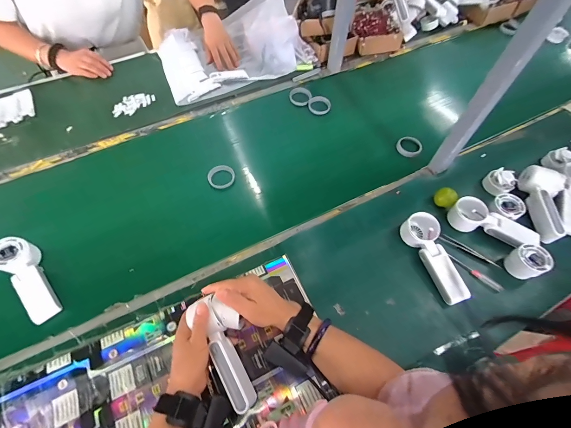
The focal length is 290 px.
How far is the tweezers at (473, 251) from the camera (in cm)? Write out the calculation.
Opposite edges: (440, 235), (500, 267)
True span across the view ~ 13.3 cm
Span in pixels = sqrt((500 - 440)**2 + (267 - 235)**2) = 68 px
Distance from the camera = focal length * true span / span in pixels = 290 * 13.3 / 68 = 56.7 cm
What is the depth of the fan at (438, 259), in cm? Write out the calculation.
Opposite edges: (411, 214), (457, 303)
True span across the view ~ 18.5 cm
Span in pixels = sqrt((457 - 411)**2 + (303 - 214)**2) = 100 px
Distance from the camera = focal length * true span / span in pixels = 290 * 18.5 / 100 = 53.6 cm
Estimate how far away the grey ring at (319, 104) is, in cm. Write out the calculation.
Opposite edges: (307, 106), (331, 106)
True span across the view ~ 6.7 cm
Span in pixels = 331 - 307 = 24 px
Distance from the camera = focal length * true span / span in pixels = 290 * 6.7 / 24 = 81.0 cm
